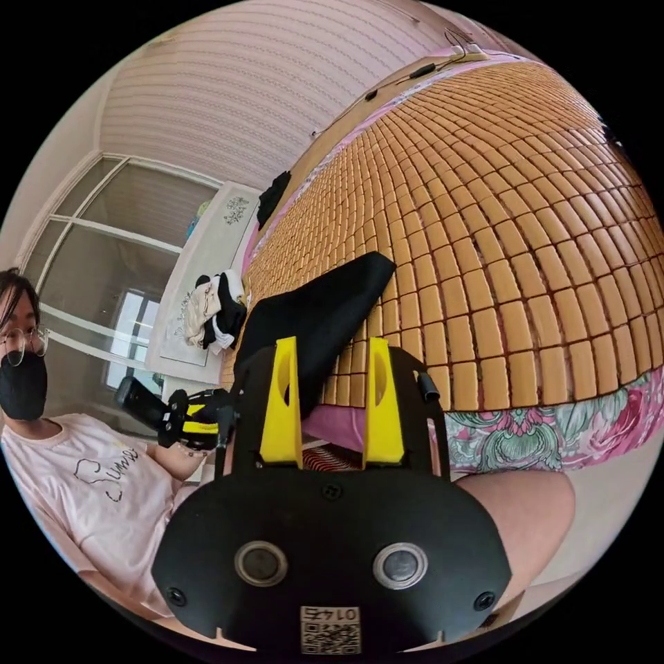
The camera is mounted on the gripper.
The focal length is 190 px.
The distance from the camera to the surface at x=225, y=307 is 90.5 centimetres.
The real-world distance between the surface at x=448, y=268 and the surface at x=208, y=261 is approximately 191.1 centimetres.
The surface at x=383, y=209 lies at a distance from the surface at x=225, y=307 of about 88.6 centimetres.
Of the two, the surface at x=434, y=222 and the surface at x=182, y=342, the one nearest the camera is the surface at x=434, y=222.
The surface at x=434, y=222 and the surface at x=182, y=342 sit about 172.3 centimetres from each other.
